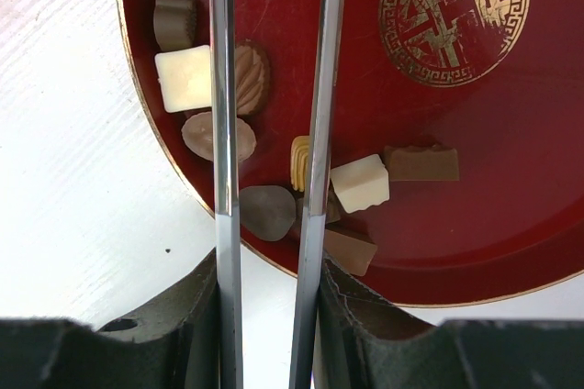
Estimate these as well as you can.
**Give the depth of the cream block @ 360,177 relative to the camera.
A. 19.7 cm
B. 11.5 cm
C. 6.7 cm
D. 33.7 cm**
A.

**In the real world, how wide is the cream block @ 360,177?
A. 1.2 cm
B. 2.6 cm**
B.

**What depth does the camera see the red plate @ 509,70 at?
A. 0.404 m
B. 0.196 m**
B.

